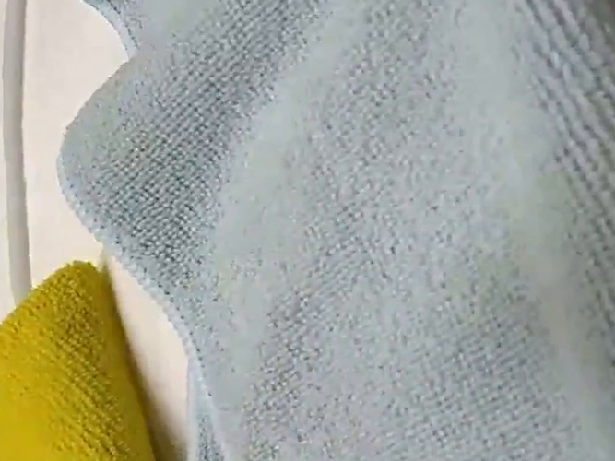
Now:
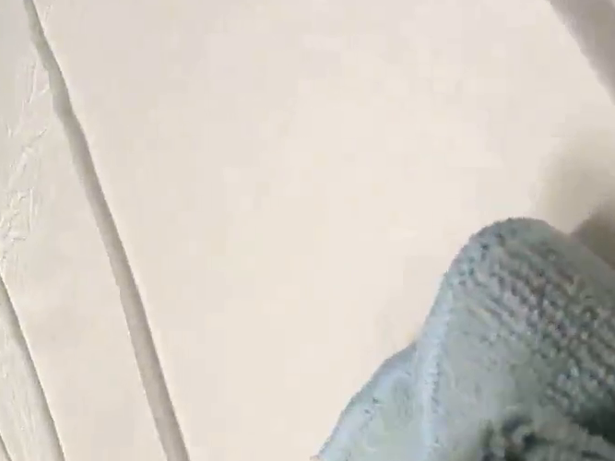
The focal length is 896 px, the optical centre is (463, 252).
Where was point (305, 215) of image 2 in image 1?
out of view
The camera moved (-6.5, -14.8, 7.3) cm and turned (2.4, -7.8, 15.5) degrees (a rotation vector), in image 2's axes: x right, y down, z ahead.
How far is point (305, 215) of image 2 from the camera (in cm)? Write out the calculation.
In image 1: out of view, so can't triangulate
Estimated depth ~ 22.3 cm
